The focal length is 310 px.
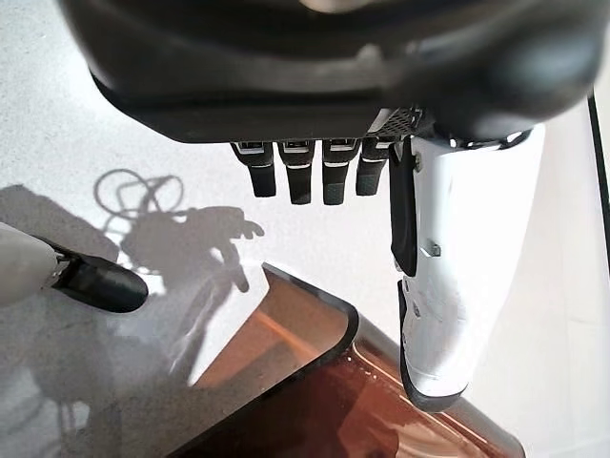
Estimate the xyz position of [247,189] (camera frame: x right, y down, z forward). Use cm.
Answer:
(-12.0, -6.5, 56.5)

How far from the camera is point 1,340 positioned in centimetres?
38.7

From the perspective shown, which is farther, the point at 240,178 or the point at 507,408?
the point at 507,408

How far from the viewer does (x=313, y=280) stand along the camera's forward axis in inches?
23.60

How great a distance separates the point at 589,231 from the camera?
114.2 cm

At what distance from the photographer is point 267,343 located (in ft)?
1.771

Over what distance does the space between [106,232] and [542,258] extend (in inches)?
45.71

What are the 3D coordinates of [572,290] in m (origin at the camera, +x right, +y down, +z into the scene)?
(0.870, 0.219, 1.026)

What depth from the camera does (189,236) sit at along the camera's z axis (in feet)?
1.665

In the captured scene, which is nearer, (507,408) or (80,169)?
(80,169)

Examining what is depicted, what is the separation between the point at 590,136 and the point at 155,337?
1.687 meters

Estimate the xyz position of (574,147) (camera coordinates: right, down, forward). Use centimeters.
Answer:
(101.1, -30.0, 118.2)

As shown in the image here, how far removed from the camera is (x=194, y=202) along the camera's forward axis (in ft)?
1.706

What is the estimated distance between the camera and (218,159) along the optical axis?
0.548 metres

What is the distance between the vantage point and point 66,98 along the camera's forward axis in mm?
458

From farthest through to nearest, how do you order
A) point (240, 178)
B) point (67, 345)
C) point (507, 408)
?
1. point (507, 408)
2. point (240, 178)
3. point (67, 345)

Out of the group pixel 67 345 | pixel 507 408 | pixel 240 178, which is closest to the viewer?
pixel 67 345

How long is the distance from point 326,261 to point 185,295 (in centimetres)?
26.5

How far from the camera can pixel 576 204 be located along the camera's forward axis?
1.124m

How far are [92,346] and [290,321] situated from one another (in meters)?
0.297

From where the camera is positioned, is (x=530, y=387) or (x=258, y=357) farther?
(x=530, y=387)

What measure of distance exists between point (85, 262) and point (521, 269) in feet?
3.460

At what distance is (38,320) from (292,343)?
0.371 m
